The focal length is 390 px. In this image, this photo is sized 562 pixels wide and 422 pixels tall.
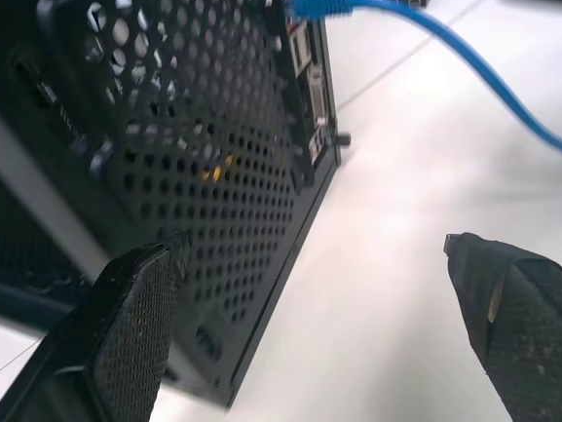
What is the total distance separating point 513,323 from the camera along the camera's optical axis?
70 millimetres

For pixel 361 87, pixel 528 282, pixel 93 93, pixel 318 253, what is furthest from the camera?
pixel 361 87

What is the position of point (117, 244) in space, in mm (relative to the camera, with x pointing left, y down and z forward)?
(45, 9, 105)

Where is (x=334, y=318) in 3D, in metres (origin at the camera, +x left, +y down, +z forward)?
(-0.028, 0.057, 0.201)

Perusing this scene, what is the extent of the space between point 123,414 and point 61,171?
0.185ft

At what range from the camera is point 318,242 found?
0.244 metres

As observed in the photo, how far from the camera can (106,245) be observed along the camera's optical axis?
0.102 metres

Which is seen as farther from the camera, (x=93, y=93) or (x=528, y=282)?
(x=93, y=93)

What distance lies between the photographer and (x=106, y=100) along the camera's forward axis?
0.097 metres

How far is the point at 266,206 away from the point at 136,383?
0.129 meters

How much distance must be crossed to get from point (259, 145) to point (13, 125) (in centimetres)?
10.7

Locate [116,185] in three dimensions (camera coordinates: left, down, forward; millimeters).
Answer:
(44, -7, 102)

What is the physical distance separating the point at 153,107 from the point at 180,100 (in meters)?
0.013

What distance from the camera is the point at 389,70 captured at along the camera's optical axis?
382mm

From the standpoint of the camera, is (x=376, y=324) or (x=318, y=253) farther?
(x=318, y=253)

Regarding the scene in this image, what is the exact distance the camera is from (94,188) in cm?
9.7

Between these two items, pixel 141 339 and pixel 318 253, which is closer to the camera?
pixel 141 339

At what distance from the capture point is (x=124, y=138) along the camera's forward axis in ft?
0.339

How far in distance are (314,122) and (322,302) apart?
11.2 cm

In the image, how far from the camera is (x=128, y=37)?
3.97 inches

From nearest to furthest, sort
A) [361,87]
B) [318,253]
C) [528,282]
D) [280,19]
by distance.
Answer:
1. [528,282]
2. [280,19]
3. [318,253]
4. [361,87]

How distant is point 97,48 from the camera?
0.093m

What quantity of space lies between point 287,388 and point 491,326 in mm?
126
